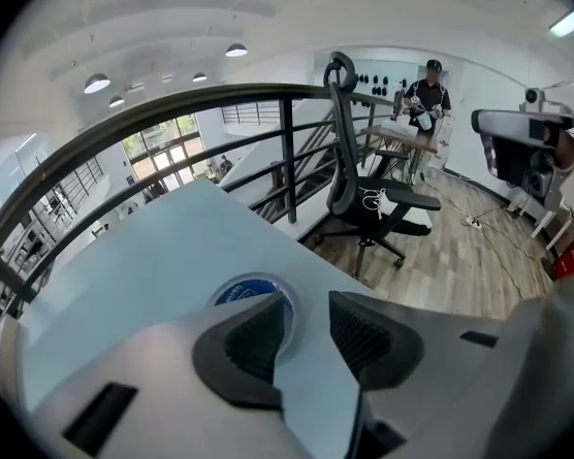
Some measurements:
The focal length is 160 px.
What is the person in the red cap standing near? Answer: The cap is black, not red; they're by a table.
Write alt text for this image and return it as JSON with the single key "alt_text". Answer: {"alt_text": "Wide-angle view past a gripper's two dark fingers to a light blue table, a black railing, an office chair and a person standing in a white room."}
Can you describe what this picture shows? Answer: A robot gripper with two dark fingers is over a pale blue tabletop with a round object on it, next to a black railing, with an office chair and a person in a black cap in the bright room beyond.
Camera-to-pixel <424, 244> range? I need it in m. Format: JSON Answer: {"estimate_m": 1.0}
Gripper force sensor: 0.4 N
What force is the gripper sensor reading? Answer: 0.4 N
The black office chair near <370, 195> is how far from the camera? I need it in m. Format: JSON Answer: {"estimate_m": 0.8}
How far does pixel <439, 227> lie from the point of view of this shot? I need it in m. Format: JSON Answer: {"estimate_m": 1.1}
